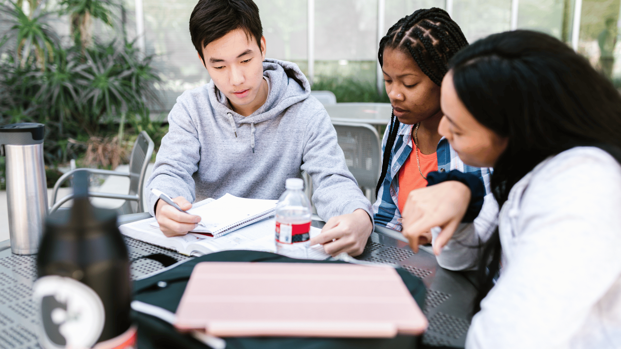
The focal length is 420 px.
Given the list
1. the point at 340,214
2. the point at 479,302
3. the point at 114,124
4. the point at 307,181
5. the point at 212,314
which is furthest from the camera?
the point at 114,124

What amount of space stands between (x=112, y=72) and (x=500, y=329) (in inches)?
187

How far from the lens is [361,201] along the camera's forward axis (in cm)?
119

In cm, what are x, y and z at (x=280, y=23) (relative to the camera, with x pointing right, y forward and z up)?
(-40, 570, 204)

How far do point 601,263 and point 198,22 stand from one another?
1.28 m

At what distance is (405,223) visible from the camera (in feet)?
2.59

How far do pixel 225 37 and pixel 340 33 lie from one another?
16.1 ft

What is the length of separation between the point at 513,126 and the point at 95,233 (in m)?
0.59

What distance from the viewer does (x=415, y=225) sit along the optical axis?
2.53 feet

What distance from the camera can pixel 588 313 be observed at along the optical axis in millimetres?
586

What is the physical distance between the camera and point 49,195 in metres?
3.61

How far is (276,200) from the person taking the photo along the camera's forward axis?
53.4 inches

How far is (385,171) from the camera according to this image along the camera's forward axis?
62.8 inches

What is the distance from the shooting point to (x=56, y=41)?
13.8 feet

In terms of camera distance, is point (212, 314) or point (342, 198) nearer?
point (212, 314)

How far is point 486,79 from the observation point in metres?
0.65

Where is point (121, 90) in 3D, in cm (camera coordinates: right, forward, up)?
(-191, 427, 85)

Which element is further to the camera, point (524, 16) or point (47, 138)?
point (524, 16)

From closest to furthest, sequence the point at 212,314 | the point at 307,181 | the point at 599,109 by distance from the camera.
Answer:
the point at 212,314, the point at 599,109, the point at 307,181

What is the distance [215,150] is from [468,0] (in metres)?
6.02

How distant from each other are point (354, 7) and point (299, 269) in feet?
19.5

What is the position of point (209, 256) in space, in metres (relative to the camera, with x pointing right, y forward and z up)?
(-0.19, 0.80, -0.16)

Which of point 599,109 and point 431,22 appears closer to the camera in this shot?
point 599,109
